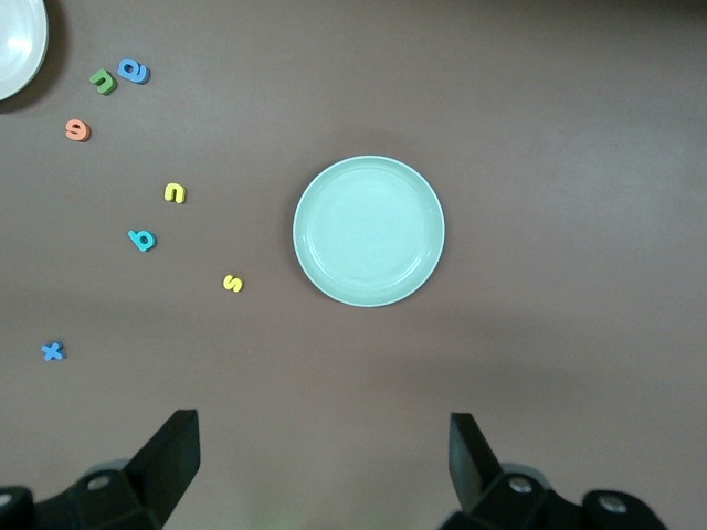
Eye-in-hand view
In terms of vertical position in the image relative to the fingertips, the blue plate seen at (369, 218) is further up.
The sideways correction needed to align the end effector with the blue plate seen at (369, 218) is 3.2 centimetres to the right.
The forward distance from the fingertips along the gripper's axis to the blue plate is 42.2 centimetres.
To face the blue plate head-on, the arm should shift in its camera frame up.
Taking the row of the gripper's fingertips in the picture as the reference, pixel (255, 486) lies below it.
